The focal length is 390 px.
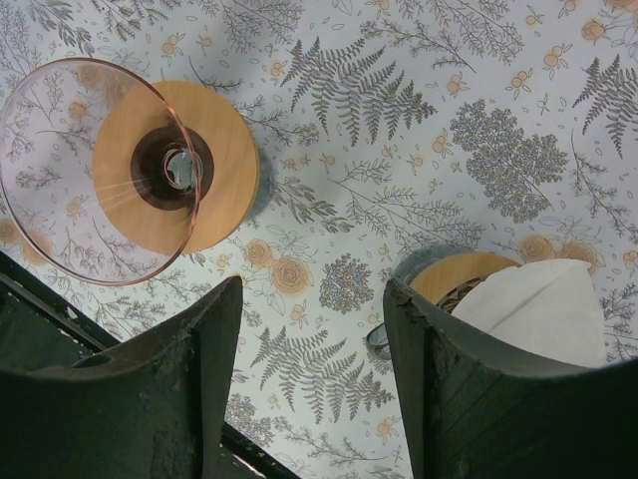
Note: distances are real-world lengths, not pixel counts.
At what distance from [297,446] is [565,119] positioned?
1.442 feet

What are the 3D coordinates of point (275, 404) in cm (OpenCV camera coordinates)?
(-4.6, 18.1, 43.0)

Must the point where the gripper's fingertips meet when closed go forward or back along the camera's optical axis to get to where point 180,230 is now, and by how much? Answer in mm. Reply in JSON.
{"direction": "forward", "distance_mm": 123}

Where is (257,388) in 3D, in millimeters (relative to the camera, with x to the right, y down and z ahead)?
(-66, 163, 430)

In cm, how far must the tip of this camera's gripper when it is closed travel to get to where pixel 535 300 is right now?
15.3

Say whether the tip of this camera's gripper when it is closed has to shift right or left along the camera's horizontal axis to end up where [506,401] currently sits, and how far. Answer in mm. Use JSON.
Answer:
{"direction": "right", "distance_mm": 29}

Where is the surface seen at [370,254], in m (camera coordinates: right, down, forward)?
(0.055, 0.014, 0.406)

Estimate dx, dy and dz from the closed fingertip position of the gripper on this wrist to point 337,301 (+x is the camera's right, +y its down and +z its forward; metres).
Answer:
(0.023, 0.047, 0.264)

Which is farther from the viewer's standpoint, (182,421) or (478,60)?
(478,60)

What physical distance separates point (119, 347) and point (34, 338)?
46.6cm

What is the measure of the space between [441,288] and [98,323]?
1.235 feet

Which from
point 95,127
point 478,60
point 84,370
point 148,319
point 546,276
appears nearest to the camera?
point 84,370

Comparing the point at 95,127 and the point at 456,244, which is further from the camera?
the point at 456,244

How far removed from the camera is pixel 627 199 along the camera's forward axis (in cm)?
37.8

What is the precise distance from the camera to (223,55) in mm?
402

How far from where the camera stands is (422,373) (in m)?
0.097

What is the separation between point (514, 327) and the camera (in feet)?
0.803

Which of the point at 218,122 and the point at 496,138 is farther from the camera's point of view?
the point at 496,138

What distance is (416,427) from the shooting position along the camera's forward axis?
104mm

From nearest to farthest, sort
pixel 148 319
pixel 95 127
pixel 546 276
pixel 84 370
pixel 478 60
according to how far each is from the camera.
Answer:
pixel 84 370, pixel 546 276, pixel 95 127, pixel 478 60, pixel 148 319

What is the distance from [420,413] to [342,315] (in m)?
0.316

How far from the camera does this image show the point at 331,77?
0.394 m

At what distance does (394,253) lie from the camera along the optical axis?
404mm

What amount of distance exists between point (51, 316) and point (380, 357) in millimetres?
377

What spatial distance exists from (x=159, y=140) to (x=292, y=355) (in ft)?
0.854

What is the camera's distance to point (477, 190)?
1.281 ft

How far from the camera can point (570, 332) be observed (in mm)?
213
